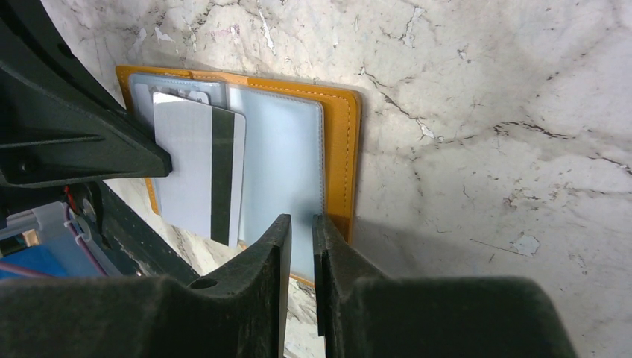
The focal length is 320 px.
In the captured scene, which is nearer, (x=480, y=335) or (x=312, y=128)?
(x=480, y=335)

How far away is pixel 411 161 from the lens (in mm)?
119

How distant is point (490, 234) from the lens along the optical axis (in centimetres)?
11.0

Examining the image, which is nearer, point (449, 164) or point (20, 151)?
point (449, 164)

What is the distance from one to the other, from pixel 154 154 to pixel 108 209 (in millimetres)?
240

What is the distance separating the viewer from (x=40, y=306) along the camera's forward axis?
32 millimetres

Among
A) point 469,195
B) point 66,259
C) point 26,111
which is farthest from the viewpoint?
point 66,259

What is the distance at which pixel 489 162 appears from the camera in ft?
0.338

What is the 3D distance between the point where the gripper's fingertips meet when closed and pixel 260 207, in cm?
3.5

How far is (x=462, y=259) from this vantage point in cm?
12.0

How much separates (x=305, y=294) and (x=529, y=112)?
14.3 centimetres

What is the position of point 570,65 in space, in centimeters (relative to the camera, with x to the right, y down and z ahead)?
(6.6, -3.0, 8.3)

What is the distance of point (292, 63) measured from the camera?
0.138 meters

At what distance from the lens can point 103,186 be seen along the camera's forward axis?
0.350 metres

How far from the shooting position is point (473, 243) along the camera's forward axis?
115 mm

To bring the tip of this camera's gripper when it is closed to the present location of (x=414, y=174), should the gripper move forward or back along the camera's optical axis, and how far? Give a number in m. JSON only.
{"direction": "back", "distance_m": 0.029}

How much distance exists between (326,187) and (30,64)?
0.151 meters

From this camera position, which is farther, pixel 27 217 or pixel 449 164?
pixel 27 217

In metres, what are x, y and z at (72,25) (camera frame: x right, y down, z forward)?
(-0.201, -0.127, 0.260)

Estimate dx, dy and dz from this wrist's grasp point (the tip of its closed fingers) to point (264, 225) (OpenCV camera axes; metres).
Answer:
(-0.022, 0.006, 0.027)

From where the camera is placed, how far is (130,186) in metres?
0.295

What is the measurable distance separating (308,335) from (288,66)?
155 mm

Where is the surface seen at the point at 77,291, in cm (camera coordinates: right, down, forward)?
(-2.5, 1.1, 3.3)

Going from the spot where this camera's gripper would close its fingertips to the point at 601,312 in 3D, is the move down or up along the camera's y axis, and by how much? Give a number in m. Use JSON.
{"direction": "down", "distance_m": 0.022}

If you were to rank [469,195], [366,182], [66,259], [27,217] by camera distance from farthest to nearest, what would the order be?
1. [27,217]
2. [66,259]
3. [366,182]
4. [469,195]

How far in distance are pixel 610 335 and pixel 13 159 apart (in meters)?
0.263

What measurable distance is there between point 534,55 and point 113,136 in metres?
0.188
